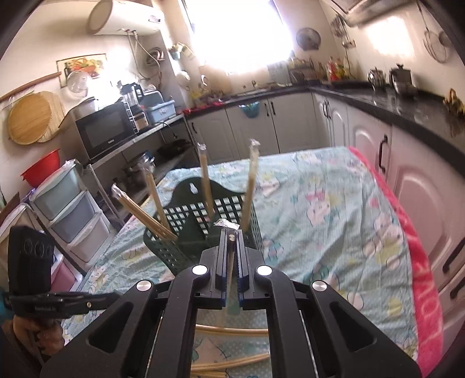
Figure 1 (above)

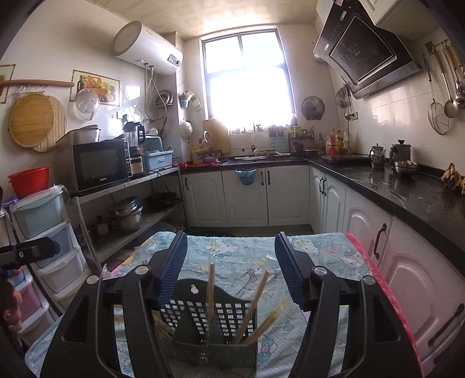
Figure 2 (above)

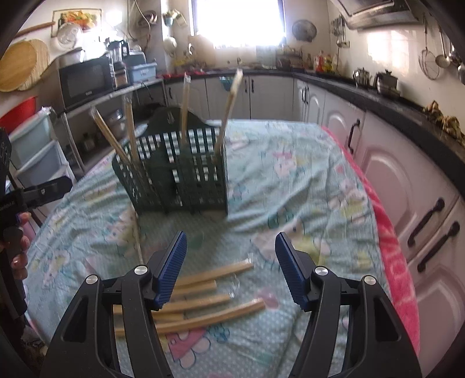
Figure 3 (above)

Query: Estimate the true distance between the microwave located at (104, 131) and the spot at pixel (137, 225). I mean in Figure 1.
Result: about 0.75 m
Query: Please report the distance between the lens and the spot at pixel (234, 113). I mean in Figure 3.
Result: about 1.64 m
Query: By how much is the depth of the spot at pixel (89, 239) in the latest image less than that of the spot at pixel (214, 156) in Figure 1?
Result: 1.66 m
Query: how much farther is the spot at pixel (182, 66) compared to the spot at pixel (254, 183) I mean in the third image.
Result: about 1.35 m
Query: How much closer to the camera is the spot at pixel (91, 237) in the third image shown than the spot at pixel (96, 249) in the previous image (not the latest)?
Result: 0.59 m
